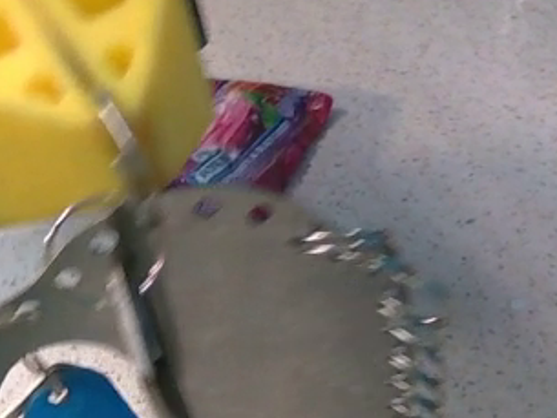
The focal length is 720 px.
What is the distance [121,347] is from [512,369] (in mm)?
275

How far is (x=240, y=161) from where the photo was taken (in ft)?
1.464

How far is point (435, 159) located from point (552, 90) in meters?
0.107

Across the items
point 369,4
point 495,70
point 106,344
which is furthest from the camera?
point 369,4

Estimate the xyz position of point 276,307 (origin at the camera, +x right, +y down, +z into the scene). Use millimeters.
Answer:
(0, 17, 119)

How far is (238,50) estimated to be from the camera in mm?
598

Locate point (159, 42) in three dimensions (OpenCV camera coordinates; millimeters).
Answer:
(-18, -26, 111)

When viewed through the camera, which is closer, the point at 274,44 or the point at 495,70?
the point at 495,70

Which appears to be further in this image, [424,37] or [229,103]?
[424,37]

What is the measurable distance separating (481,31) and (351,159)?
0.179 metres

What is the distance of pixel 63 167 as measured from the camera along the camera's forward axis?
0.106m

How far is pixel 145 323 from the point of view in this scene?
4.43 inches

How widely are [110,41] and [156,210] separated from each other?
2.7 centimetres

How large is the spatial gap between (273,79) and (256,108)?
0.302 feet

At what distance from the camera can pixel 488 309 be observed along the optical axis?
1.229 feet

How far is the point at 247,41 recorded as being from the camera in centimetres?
60.2

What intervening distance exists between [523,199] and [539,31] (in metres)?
0.192

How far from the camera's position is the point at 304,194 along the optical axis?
45.6cm

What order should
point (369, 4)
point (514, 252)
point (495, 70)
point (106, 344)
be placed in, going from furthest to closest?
point (369, 4) → point (495, 70) → point (514, 252) → point (106, 344)

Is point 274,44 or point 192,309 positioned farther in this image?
point 274,44

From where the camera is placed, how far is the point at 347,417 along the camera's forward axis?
130 mm

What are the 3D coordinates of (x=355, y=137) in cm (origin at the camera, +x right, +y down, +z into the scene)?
(5.1, -4.8, 49.3)

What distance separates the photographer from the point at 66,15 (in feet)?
0.365
